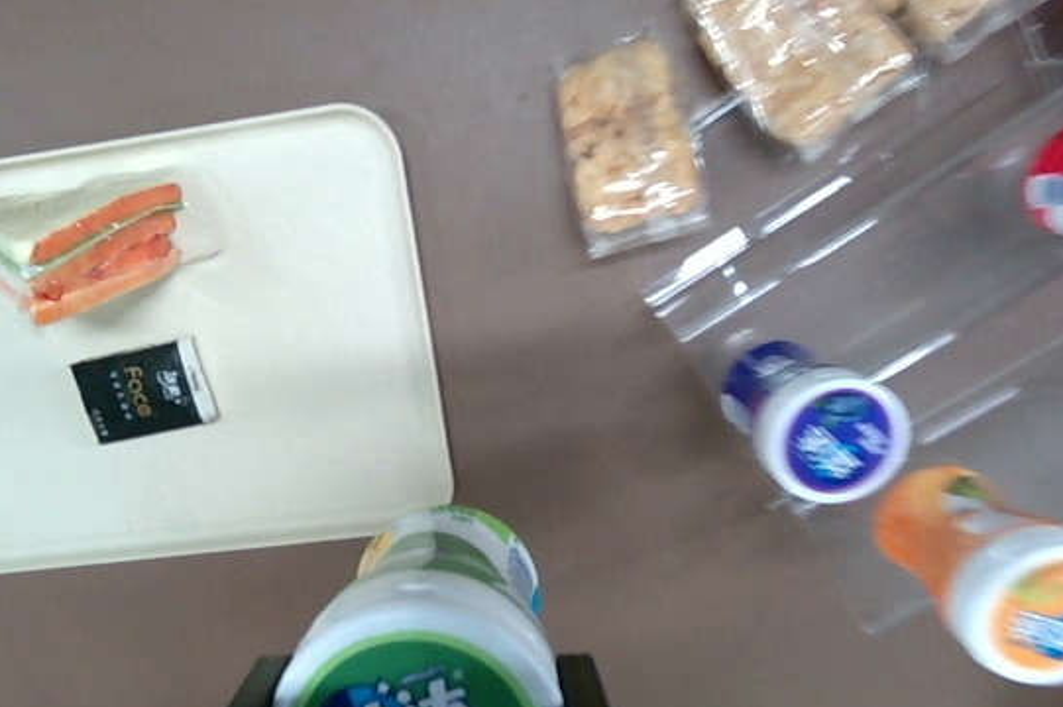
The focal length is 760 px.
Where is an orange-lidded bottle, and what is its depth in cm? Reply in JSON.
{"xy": [1020, 592], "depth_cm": 25.3}
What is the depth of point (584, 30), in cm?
41.9
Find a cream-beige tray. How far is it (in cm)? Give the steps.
Pixel: (293, 344)
Opposite edges: (105, 141), (171, 554)
Size in the image = sqrt((171 - 105)^2 + (554 - 141)^2) = 418 px
True size ≈ 27.2 cm
Distance = focal length * true size / size in the image = 760 * 27.2 / 418 = 49.5 cm
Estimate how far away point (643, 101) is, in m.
0.394
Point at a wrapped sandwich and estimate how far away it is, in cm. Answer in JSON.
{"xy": [75, 246], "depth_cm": 39.1}
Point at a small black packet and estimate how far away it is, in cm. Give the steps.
Pixel: (146, 391)
Opposite edges: (85, 405), (202, 379)
Size in the image = sqrt((202 - 85)^2 + (405 - 379)^2) = 120 px
True size ≈ 7.4 cm
Distance = focal length * true size / size in the image = 760 * 7.4 / 120 = 46.9 cm
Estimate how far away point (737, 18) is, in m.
0.387
